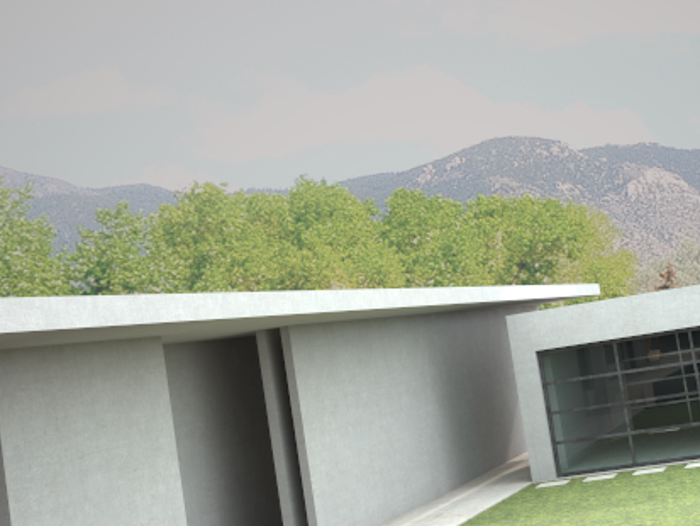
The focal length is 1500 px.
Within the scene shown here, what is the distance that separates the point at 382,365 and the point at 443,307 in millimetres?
1353

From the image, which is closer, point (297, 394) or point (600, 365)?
point (297, 394)

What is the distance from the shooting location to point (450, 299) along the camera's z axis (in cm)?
2204

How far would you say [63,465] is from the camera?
14.2 m

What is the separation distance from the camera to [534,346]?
24927 mm

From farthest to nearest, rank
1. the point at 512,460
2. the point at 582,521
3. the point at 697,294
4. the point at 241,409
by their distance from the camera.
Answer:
the point at 512,460 > the point at 697,294 > the point at 241,409 > the point at 582,521

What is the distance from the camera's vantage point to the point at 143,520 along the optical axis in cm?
1544

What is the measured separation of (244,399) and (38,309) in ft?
35.4

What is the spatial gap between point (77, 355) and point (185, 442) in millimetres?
5430

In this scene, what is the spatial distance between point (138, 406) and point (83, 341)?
128 centimetres

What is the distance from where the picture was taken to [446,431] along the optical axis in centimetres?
2605

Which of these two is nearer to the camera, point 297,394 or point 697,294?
point 297,394

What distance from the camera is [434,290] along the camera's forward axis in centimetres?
2135

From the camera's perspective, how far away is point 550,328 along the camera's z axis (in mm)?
24848

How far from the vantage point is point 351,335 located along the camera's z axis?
22.2 m

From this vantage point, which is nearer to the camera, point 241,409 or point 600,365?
point 241,409

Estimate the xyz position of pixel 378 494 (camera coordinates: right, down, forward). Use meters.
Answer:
(0.44, 3.39, 22.22)

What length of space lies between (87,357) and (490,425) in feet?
49.7

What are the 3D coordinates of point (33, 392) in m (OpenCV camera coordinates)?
(-2.86, 1.17, 13.88)

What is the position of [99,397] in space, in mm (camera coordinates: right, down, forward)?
(-2449, 1314, 14987)

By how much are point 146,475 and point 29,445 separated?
2.17 m

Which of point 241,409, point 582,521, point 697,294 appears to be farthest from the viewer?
point 697,294

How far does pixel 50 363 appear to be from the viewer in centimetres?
1422
